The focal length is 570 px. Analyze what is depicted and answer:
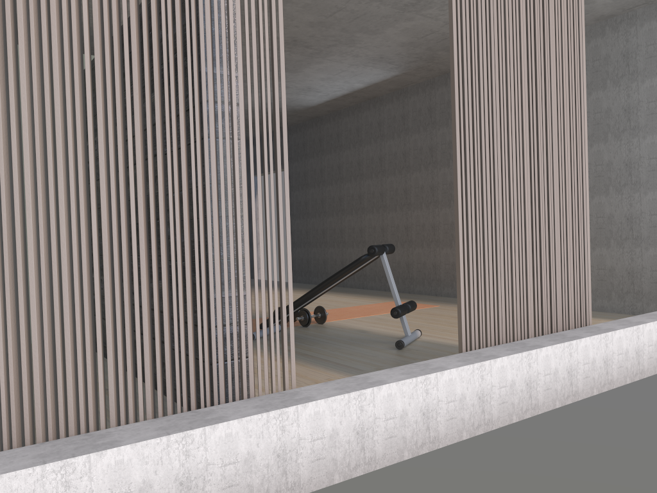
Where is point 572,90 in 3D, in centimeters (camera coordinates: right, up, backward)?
(139, 88, -324)

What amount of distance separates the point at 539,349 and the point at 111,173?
6.73ft

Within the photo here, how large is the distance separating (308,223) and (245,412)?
7.87m

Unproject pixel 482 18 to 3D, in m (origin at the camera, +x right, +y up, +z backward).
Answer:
(0.76, 1.12, -2.80)

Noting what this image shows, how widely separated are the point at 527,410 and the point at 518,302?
563mm

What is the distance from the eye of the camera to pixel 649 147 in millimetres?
5073

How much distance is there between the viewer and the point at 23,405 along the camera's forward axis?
1.65 meters

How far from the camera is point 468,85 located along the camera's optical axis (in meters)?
2.74

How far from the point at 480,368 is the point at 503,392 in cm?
20

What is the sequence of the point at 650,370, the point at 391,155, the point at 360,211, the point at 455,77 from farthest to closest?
1. the point at 360,211
2. the point at 391,155
3. the point at 650,370
4. the point at 455,77

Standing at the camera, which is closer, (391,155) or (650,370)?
(650,370)

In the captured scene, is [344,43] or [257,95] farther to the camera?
[344,43]

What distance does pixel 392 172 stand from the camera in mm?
7893

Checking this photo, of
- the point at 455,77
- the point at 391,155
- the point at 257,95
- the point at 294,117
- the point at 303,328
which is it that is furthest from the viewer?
the point at 294,117

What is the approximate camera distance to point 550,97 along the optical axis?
313 cm

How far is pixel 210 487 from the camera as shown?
69.0 inches

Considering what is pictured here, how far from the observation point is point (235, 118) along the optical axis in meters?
2.03

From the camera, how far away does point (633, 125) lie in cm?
518

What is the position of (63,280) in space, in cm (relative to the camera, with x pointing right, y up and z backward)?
(-79, -10, -171)

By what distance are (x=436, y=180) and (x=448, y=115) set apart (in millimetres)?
800

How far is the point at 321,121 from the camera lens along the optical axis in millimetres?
9263

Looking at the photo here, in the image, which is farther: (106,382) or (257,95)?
(106,382)

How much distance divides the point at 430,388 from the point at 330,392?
0.46 m
